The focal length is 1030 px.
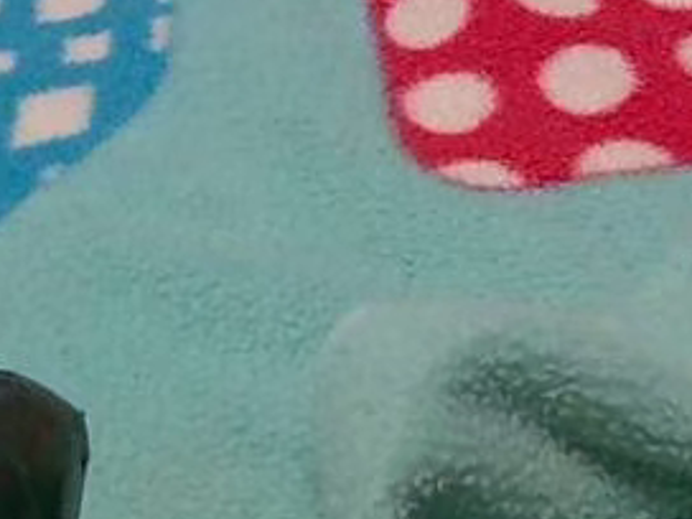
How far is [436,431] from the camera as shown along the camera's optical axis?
0.11 m

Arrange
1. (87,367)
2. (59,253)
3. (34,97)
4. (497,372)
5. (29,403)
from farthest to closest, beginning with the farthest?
(34,97)
(59,253)
(87,367)
(497,372)
(29,403)

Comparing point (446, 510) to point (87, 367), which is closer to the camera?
point (446, 510)

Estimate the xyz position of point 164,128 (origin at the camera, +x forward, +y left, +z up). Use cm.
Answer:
(21.3, 3.6, 2.6)

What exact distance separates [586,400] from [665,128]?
9.8 cm

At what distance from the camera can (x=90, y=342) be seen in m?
0.17

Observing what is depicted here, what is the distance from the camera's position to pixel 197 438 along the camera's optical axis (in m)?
0.16

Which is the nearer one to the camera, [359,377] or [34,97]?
[359,377]

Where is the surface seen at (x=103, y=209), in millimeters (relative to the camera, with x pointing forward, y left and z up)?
(197, 46, 9)

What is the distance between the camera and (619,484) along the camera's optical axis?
0.12m

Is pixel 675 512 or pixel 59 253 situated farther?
pixel 59 253

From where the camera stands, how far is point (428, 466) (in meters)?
0.11

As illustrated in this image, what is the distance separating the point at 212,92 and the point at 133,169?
26 millimetres

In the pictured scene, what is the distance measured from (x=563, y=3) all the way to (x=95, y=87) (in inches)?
3.99

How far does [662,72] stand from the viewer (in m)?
0.21

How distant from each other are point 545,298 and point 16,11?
0.508 feet

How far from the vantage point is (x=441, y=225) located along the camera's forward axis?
0.18m

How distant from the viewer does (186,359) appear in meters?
0.17

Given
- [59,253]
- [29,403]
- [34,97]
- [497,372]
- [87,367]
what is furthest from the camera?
[34,97]

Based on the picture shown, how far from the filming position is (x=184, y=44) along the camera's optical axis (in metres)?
0.23

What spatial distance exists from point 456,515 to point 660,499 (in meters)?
0.03

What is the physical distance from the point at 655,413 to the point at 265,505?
57mm

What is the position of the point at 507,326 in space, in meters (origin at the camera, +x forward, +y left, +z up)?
(0.115, -0.018, -0.008)
